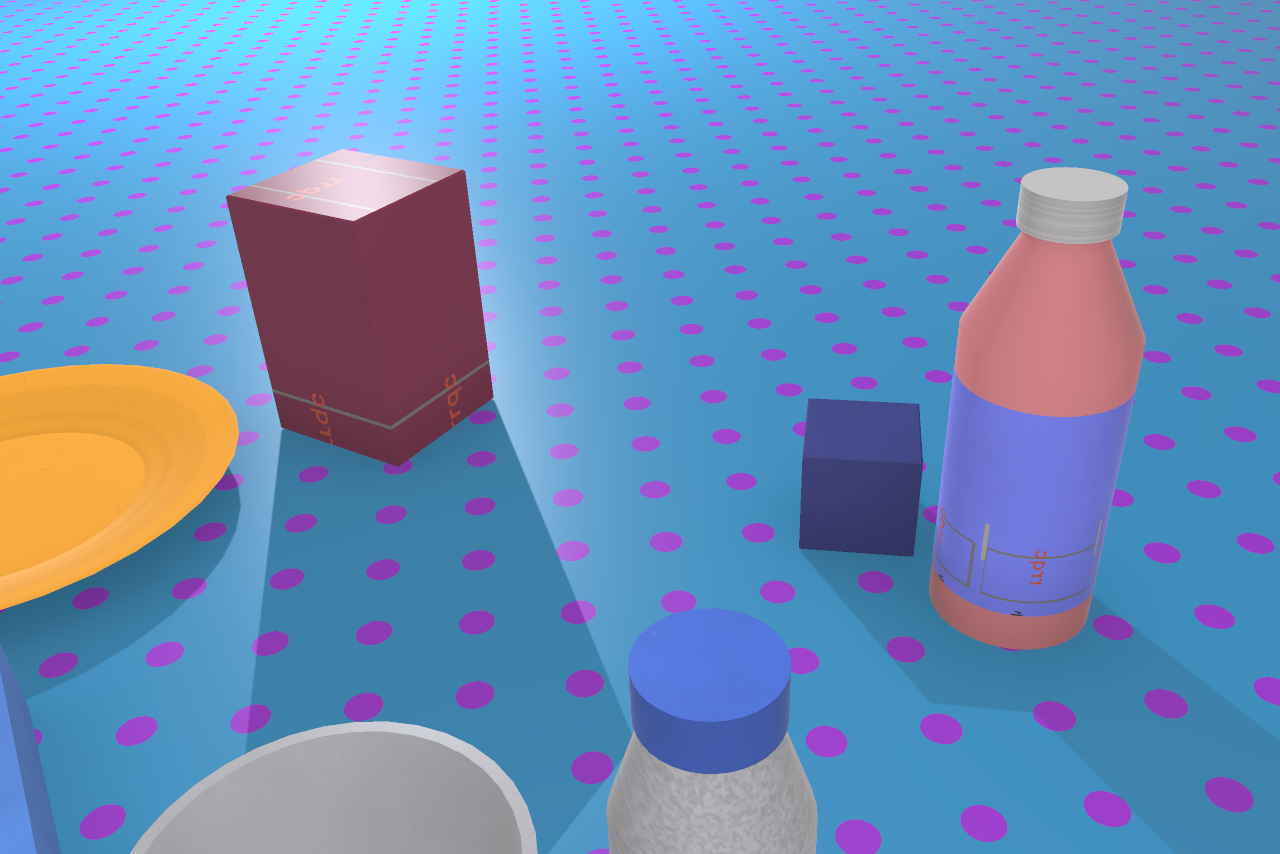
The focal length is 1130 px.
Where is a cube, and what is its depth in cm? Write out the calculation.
Pixel: (861, 477)
Opposite edges: (858, 552), (865, 401)
Size in pixels = sqrt((865 - 858)^2 + (552 - 401)^2) = 151 px
Real size: about 6.0 cm
Depth = focal length * real size / size in pixels = 1130 * 6.0 / 151 = 44.9 cm
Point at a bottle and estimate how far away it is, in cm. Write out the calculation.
Pixel: (1038, 419)
Opposite edges: (989, 643), (1085, 169)
Size in pixels = sqrt((1085 - 989)^2 + (643 - 169)^2) = 484 px
Real size: about 16.3 cm
Depth = focal length * real size / size in pixels = 1130 * 16.3 / 484 = 38.1 cm
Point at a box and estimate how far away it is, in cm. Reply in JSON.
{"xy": [366, 300], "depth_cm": 46.8}
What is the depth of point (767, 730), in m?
0.202
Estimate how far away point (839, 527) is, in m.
0.438
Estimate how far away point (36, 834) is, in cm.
30.1
